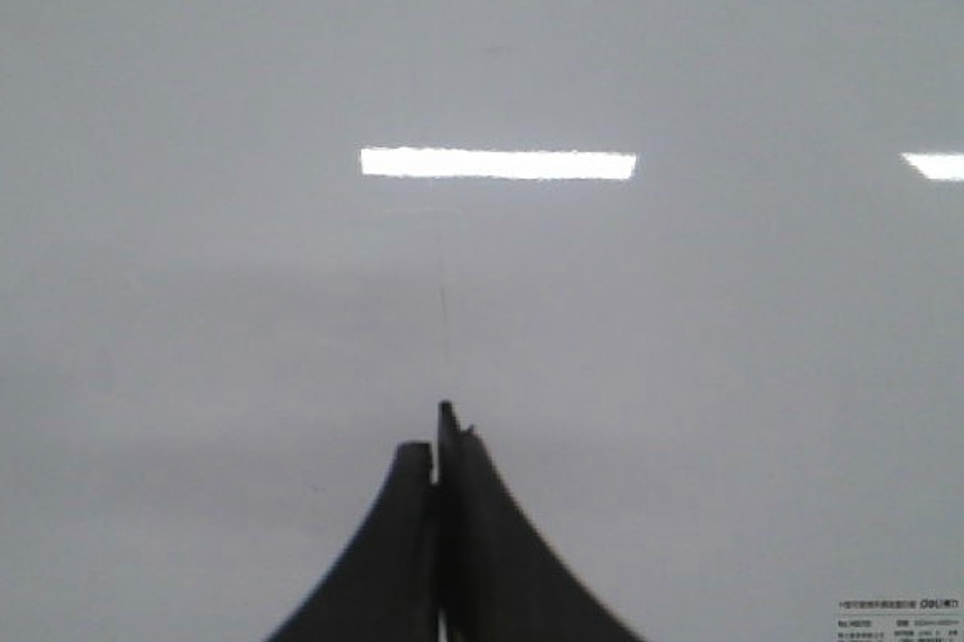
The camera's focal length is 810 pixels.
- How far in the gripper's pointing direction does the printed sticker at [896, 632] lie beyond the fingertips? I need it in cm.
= 16.3
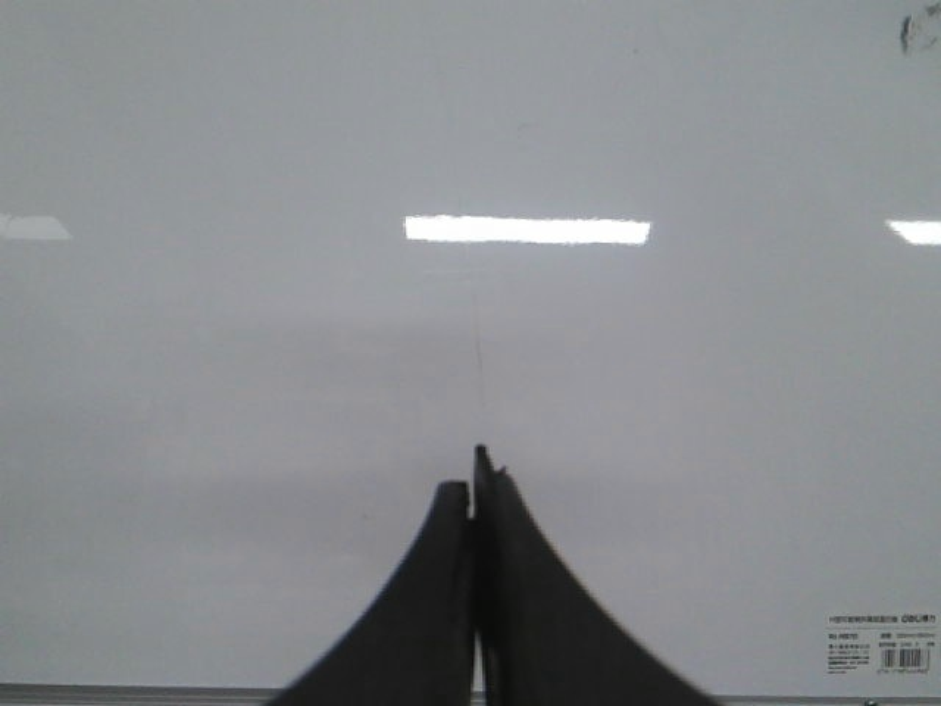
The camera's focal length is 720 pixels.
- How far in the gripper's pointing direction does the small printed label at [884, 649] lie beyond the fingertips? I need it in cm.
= 16.4
